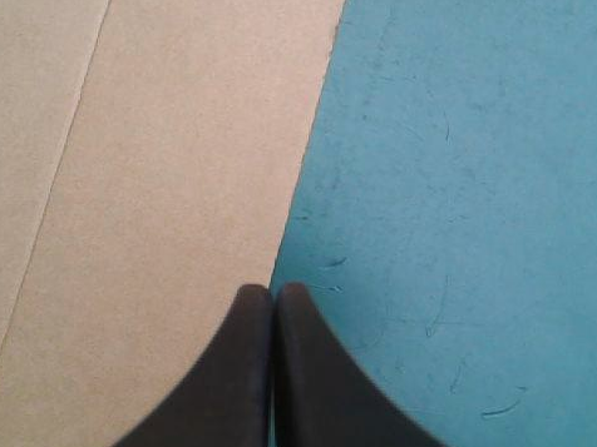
(1) What distance separates the spot at column 478, row 234 from the camera?
A: 0.264 m B: 0.544 m
Solution: A
(2) How far from the camera would you say the spot at column 240, row 271 is?
A: 0.255 m B: 0.122 m
Solution: A
(3) depth of the spot at column 276, row 63
A: 0.463 m B: 0.257 m
Solution: B
(4) How far is the spot at column 300, row 74 away from the spot at column 36, row 274?
A: 0.279 m B: 0.066 m C: 0.136 m D: 0.575 m
Solution: C
(5) Find the distance between the spot at column 310, row 246 and the camera.
A: 0.516 m B: 0.132 m C: 1.021 m D: 0.261 m
Solution: D
(6) Could you estimate how far the spot at column 36, row 274 is from the camera?
A: 0.159 m B: 0.249 m
Solution: B
(7) Estimate how far the spot at column 506, row 138 lies from the spot at column 310, row 246 in the physical scene.
A: 0.094 m B: 0.049 m C: 0.025 m
Solution: A
